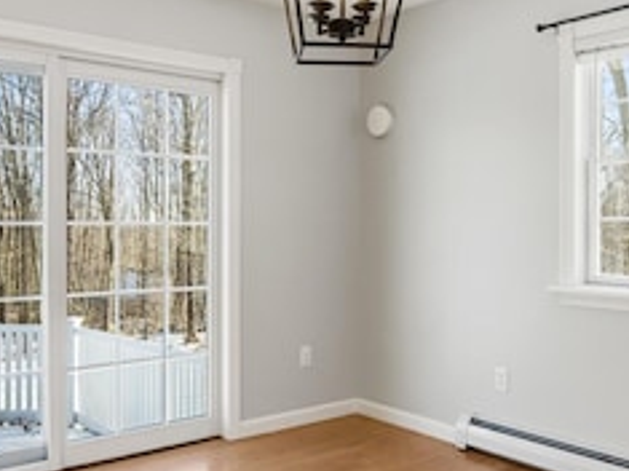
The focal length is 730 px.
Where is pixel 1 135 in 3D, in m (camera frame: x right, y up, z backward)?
(-1.48, 0.47, -3.56)

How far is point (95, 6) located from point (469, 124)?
6.72 feet

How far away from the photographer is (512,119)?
12.5ft

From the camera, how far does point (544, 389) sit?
12.0 ft

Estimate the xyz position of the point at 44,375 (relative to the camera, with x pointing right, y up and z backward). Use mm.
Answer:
(-1322, -697, -3635)

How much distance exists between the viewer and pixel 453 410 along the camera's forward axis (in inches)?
163

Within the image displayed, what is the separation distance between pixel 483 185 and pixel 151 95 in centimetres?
188

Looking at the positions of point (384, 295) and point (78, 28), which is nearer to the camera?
point (78, 28)

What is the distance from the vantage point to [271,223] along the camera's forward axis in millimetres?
4360

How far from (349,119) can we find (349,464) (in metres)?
2.15

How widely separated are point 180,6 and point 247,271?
1.50m

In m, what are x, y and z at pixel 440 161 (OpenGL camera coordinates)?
(0.74, 0.42, -4.23)

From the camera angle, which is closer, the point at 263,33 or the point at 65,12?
the point at 65,12

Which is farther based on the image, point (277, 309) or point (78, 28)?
point (277, 309)

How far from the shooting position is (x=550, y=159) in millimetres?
3623

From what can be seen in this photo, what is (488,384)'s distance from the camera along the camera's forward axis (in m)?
3.93

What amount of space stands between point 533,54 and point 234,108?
1.66 m

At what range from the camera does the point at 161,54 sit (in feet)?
12.9

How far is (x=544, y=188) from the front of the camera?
3.65m

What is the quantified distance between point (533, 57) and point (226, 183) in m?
1.80

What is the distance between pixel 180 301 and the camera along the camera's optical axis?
13.6ft
